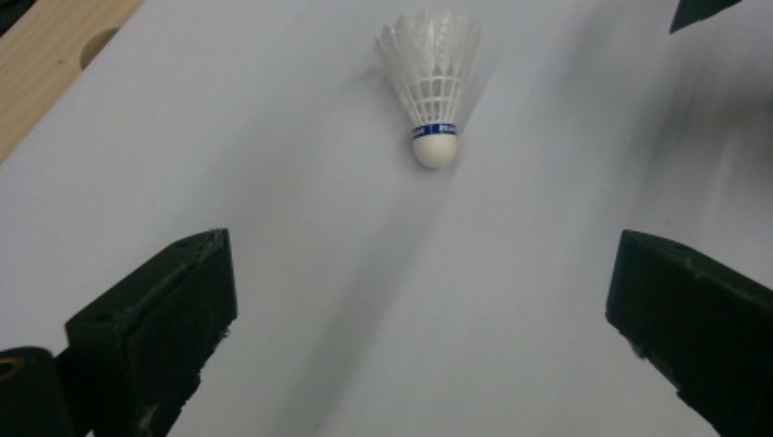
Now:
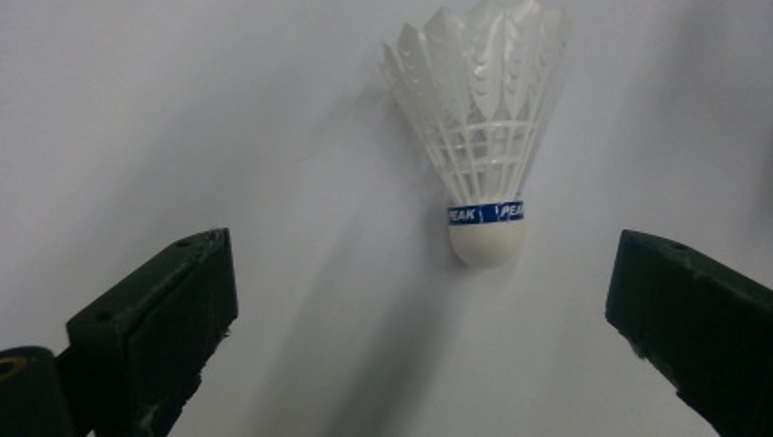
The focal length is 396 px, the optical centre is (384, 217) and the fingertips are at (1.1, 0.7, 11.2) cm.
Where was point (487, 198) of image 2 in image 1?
[432, 121]
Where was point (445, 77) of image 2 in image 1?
[405, 52]
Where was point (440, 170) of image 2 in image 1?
[407, 108]
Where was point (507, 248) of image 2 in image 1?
[446, 151]
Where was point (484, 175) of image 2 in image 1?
[429, 108]
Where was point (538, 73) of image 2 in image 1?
[457, 50]
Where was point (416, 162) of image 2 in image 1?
[398, 112]
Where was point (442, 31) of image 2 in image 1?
[402, 28]
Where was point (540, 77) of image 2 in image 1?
[458, 52]
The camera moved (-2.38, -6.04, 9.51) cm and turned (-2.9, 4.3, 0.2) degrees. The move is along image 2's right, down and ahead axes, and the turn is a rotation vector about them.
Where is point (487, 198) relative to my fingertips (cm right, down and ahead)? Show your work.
In image 1: (432, 121)
Lens distortion: small
Without the rotation = (432, 121) rotated by (2.9, -4.3, -0.2) degrees = (402, 100)
Parallax in y = 100 − 198 = -98 px
Pixels from centre = 100 − 217 = -117 px
Depth = (focal length × move down − pixels from centre × move ahead) ÷ parallax = (396 × (-6.04) − (-117) × 9.51) ÷ (-98) = (-2391.84 − (-1112.67)) ÷ (-98) = -1279.17 ÷ (-98) = 13.1 cm
Right of the camera = (x − centre x) × depth ÷ focal length = (487 − 384) × 13.1 ÷ 396 = 3.4 cm
Down from the camera = (y − centre y) × depth ÷ focal length = (198 − 217) × 13.1 ÷ 396 = -0.6 cm
From the fingertips = (right, down, depth) − fingertips = (3.4, -0.6, 13.1) − (1.1, 0.7, 11.2) = (2.3, -1.3, 1.9) cm
Between the fingers? no
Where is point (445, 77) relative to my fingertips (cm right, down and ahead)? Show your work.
In image 1: (405, 52)
Lens distortion: small
Without the rotation = (405, 52) rotated by (2.9, -4.3, -0.2) degrees = (375, 28)
Parallax in x = 375 − 445 = -70 px
Pixels from centre = 375 − 384 = -9 px
Depth = (focal length × move right − pixels from centre × move ahead) ÷ parallax = (396 × (-2.38) − (-9) × 9.51) ÷ (-70) = (-942.48 − (-85.59)) ÷ (-70) = -856.89 ÷ (-70) = 12.2 cm
Right of the camera = (x − centre x) × depth ÷ focal length = (445 − 384) × 12.2 ÷ 396 = 1.9 cm
Down from the camera = (y − centre y) × depth ÷ focal length = (77 − 217) × 12.2 ÷ 396 = -4.3 cm
From the fingertips = (right, down, depth) − fingertips = (1.9, -4.3, 12.2) − (1.1, 0.7, 11.2) = (0.8, -5.0, 1.0) cm
Between the fingers? no
